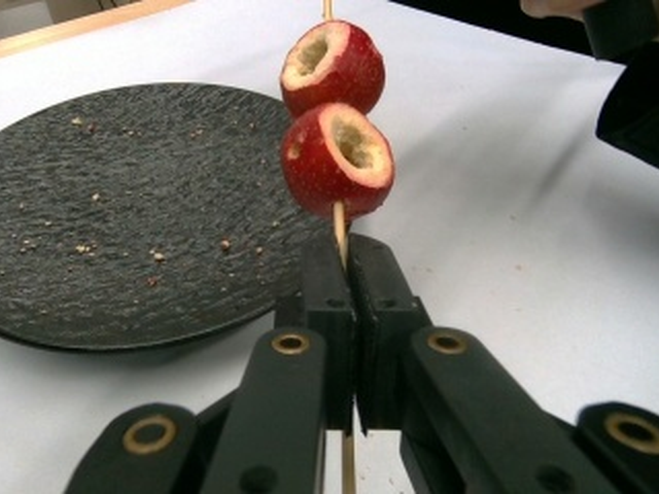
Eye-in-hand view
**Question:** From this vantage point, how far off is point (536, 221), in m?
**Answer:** 0.264

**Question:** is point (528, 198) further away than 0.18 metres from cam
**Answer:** yes

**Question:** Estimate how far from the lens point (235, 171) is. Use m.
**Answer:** 0.256

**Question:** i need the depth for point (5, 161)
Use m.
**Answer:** 0.230

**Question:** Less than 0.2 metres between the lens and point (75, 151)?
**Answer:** no

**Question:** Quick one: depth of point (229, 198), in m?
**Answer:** 0.240

